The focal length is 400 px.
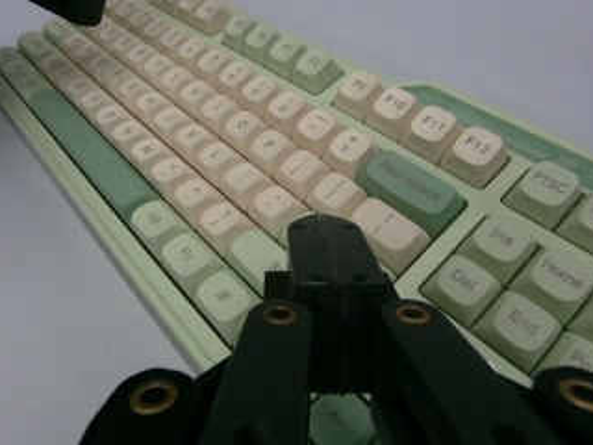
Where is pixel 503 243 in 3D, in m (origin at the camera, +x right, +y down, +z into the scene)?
(0.065, 0.007, 0.128)

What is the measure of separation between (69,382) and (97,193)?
0.258 ft

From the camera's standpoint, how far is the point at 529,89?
0.22m

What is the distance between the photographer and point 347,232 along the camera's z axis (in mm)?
101

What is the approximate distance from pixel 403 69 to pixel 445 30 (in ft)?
0.16

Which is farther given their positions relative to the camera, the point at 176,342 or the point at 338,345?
the point at 176,342

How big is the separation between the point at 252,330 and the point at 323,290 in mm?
18

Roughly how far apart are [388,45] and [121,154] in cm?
17.4

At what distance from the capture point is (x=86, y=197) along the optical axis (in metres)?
0.18

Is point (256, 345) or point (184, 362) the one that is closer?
point (256, 345)

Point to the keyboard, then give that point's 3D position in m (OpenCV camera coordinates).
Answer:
(245, 112), at (-0.023, -0.050, 0.182)

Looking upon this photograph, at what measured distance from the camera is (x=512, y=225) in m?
0.13

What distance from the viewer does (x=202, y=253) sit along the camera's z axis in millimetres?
146

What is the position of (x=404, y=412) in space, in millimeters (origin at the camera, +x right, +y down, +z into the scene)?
(17, 31, 65)

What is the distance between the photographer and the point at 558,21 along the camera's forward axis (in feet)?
0.81

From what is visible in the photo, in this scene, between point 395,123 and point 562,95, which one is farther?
point 562,95

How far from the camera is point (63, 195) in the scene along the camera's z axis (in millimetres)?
210

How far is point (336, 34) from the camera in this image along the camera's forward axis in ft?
0.88
